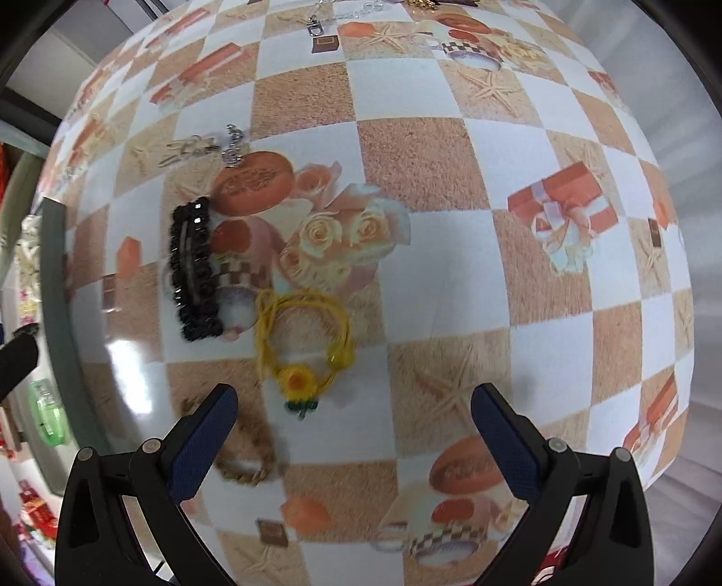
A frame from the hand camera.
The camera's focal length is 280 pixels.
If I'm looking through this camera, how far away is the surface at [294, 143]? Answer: about 13.9 cm
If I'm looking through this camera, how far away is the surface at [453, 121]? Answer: about 13.4 cm
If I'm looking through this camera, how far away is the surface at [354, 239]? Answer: about 13.6 cm
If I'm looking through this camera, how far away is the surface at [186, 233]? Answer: about 13.2 cm
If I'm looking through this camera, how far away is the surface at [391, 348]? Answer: about 13.3 cm
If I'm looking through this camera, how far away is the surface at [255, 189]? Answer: about 13.9 cm
